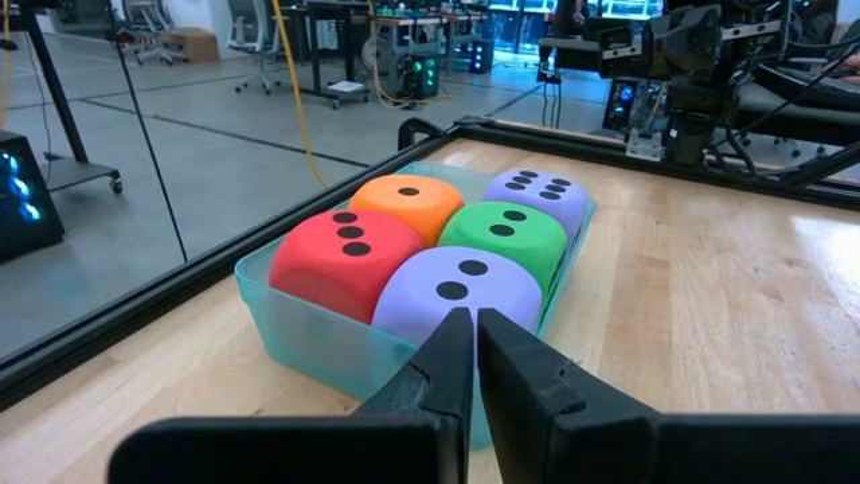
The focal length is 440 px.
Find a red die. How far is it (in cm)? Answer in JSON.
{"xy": [344, 249], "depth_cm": 26.8}
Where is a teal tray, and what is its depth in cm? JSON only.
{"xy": [327, 344], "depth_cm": 25.6}
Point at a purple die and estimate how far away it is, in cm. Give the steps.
Location: (542, 190)
Endpoints: (498, 175), (582, 217)
Apparent span = √((582 − 498)² + (217 − 175)²) = 94 px
Physical span ≈ 7.9 cm
Depth = focal length × physical span / apparent span = 440 × 7.9 / 94 = 37.0 cm
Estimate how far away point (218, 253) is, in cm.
37.5
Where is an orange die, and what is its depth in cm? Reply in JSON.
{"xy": [417, 199], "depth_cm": 33.5}
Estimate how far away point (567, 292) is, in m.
0.382
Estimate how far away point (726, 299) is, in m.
0.387
